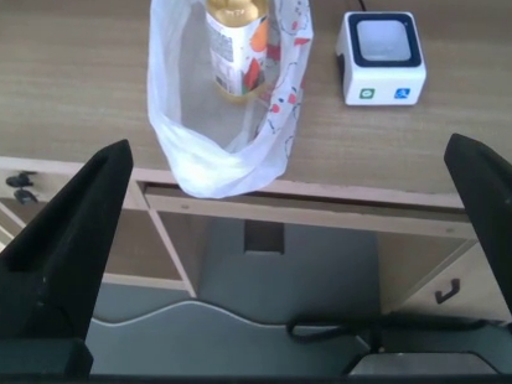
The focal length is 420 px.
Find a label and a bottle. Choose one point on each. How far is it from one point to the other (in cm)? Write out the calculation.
Label: pixel (239, 43), depth ≈ 45.2 cm
Bottle: pixel (237, 0), depth ≈ 42.0 cm
Offset in the image plane ≈ 3.5 cm
Depth offset = 45.2 − 42.0 = 3.2 cm
Distance = √(offset in the image plane² + depth offset²) = √(3.5² + 3.2²) = 4.7 cm
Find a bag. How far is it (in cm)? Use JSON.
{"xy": [233, 165], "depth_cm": 40.7}
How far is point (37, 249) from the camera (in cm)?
8.9
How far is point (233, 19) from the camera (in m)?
0.429
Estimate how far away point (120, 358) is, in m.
1.019
